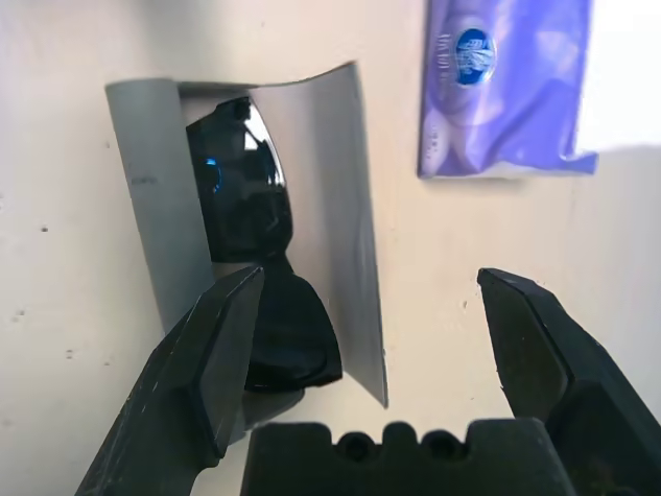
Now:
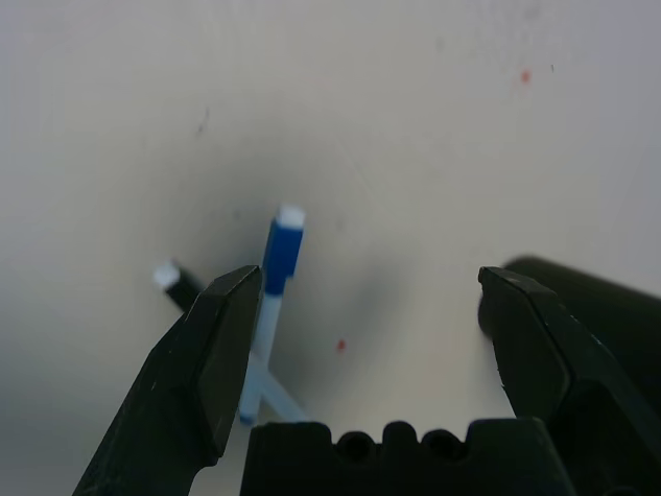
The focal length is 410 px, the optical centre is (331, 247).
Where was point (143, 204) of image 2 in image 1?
out of view
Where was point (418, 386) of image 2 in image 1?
out of view
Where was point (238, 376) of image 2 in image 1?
on the gripper
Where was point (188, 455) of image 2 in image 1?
on the gripper
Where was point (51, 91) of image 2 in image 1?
out of view
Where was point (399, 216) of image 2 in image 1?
out of view
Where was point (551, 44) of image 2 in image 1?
out of view
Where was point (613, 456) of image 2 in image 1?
on the gripper
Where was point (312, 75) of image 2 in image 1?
out of view
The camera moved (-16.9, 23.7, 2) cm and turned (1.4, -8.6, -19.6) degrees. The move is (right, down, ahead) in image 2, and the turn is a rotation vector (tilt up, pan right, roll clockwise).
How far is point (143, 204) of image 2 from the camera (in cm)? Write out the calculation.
In image 1: out of view, so can't triangulate
Estimated depth ~ 15.9 cm
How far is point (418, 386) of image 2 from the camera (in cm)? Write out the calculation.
In image 1: out of view, so can't triangulate
Estimated depth ~ 24.7 cm
